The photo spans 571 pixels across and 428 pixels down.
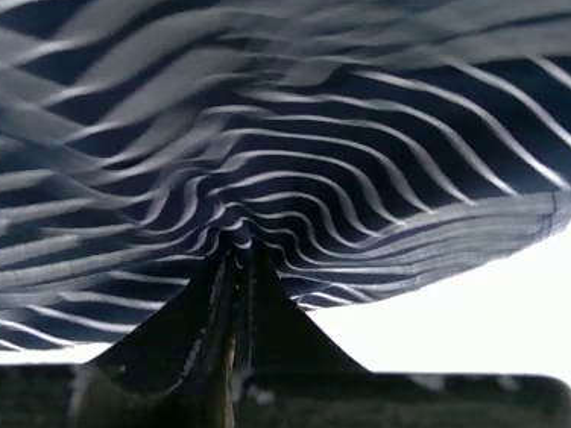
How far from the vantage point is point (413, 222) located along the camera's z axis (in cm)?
11.8

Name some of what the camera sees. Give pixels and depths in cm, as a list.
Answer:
- striped fabric [239,85]: 9.3 cm

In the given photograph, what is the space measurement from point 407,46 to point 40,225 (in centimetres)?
7.5

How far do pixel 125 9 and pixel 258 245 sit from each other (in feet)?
0.200

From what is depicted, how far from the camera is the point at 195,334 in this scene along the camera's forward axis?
0.088 m

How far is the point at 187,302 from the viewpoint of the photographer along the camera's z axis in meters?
0.102

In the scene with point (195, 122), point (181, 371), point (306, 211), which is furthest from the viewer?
point (306, 211)

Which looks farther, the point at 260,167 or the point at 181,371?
the point at 260,167

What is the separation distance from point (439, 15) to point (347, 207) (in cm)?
4.3

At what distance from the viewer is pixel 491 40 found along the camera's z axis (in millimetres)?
87

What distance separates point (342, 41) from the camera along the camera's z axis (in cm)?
8.8

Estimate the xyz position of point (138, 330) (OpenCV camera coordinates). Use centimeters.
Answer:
(-2.2, 1.8, 9.1)

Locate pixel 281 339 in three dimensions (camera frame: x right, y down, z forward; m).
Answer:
(-0.001, 0.018, 0.087)

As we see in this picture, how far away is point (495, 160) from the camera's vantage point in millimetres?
106

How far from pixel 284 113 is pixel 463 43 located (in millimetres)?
30

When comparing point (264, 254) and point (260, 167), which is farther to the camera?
point (264, 254)

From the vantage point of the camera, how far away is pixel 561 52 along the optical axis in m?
0.088

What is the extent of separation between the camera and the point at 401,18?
0.084 meters
